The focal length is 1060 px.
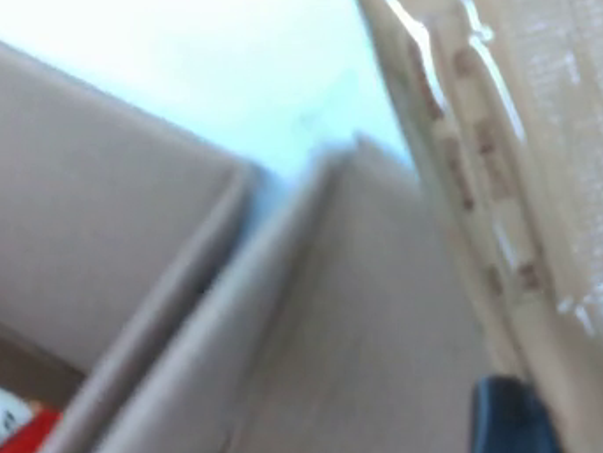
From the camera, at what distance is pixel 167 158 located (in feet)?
1.008

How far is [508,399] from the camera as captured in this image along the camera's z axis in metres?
0.107

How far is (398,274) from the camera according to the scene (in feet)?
0.897

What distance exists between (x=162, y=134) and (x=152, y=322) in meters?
0.084

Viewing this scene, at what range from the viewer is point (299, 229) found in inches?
9.96

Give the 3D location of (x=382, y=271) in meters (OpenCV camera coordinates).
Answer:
(0.021, 0.012, 0.274)

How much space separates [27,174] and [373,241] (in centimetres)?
13.1

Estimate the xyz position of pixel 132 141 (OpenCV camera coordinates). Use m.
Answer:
(-0.049, -0.025, 0.312)

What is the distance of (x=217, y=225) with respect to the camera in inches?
10.51

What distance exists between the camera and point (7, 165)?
346 millimetres

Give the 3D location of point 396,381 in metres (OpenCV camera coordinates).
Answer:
(0.026, 0.043, 0.297)

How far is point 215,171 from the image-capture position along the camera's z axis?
0.303 m

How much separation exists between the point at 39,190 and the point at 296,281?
10.7cm

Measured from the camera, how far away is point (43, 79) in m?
0.313

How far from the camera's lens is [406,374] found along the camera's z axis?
294 mm
